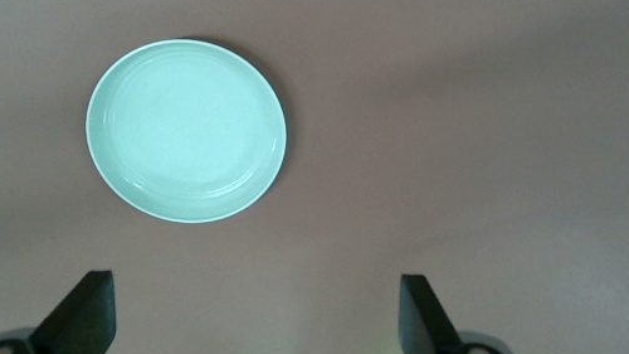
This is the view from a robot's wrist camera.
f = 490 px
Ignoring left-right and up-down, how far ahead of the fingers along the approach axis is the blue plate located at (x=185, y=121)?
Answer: Counting only the direction the gripper points, the blue plate located at (x=185, y=121) is ahead of the jaw tips by 34.0 cm.
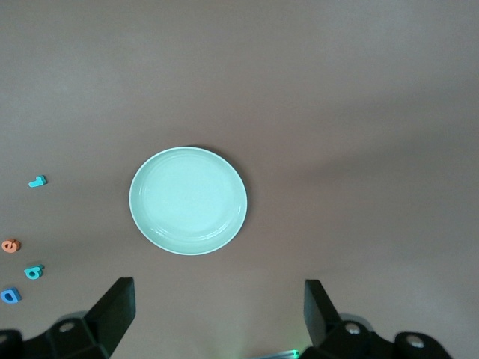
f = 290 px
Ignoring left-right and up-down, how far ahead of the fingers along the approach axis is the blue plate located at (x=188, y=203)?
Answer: Counting only the direction the gripper points, the blue plate located at (x=188, y=203) is ahead of the jaw tips by 34.5 cm.
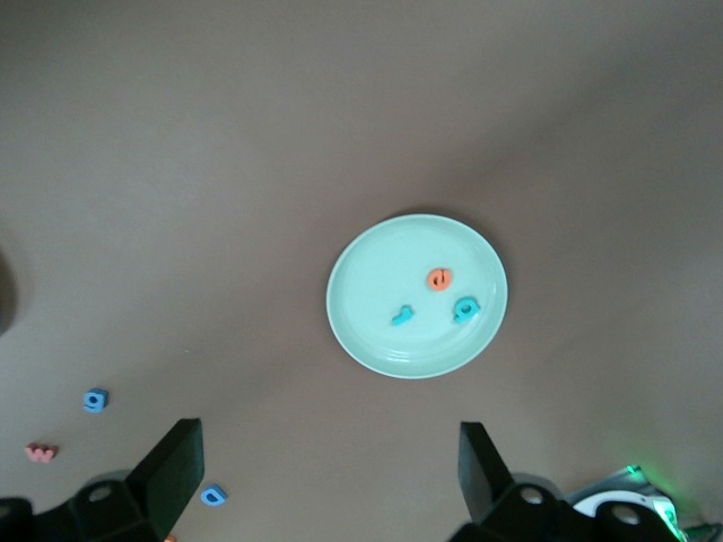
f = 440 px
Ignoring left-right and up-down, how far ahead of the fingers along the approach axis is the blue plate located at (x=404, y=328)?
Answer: Counting only the direction the gripper points, the blue plate located at (x=404, y=328) is ahead of the jaw tips by 34.6 cm.
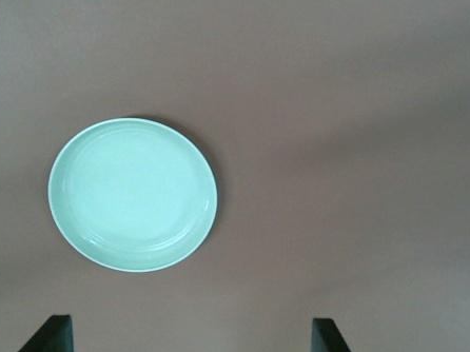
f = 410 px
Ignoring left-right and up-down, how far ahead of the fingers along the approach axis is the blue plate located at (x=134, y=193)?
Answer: Counting only the direction the gripper points, the blue plate located at (x=134, y=193) is ahead of the jaw tips by 34.0 cm.
